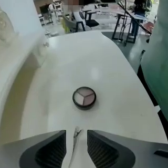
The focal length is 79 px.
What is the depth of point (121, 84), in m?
0.186
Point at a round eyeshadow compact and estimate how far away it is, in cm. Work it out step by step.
Position in the image: (84, 98)
Edges: (76, 89), (92, 105)
Apparent size = √((92 - 76)² + (105 - 89)²) = 23 px
True size ≈ 4.7 cm
Distance = focal length × true size / apparent size = 79 × 4.7 / 23 = 16.1 cm
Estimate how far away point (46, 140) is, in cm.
7.2
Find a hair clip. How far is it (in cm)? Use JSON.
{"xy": [74, 142], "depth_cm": 13.0}
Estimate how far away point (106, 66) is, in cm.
22.4
